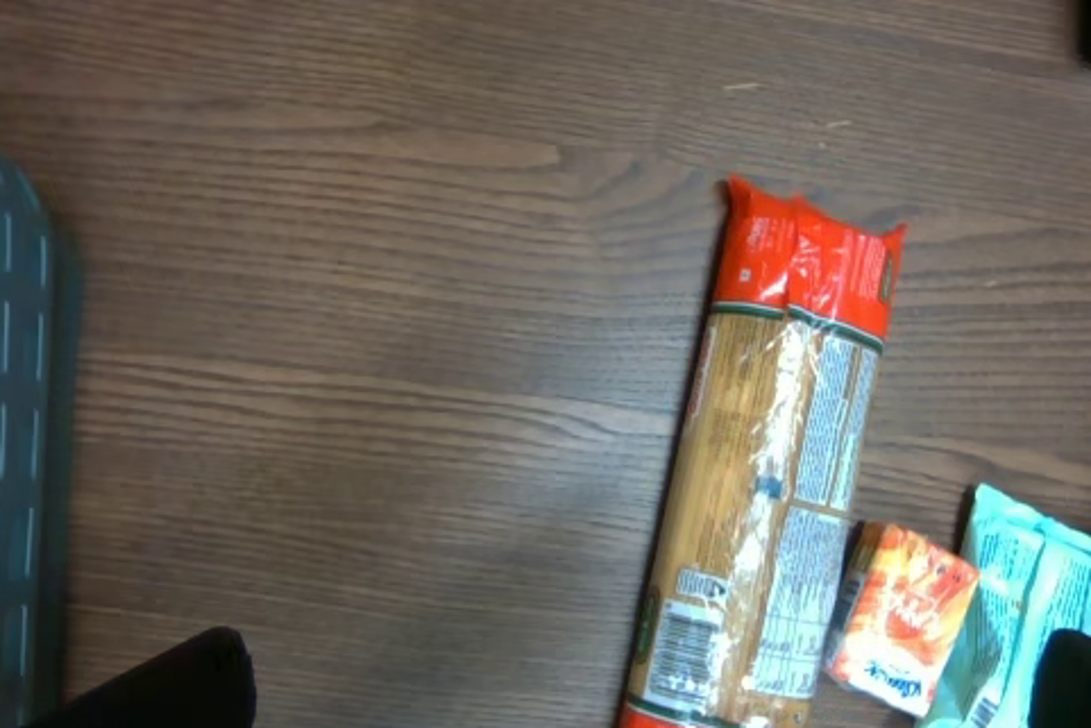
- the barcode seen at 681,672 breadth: 2.5 cm
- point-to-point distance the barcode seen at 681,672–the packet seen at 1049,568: 18.4 cm
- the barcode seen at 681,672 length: 3.7 cm
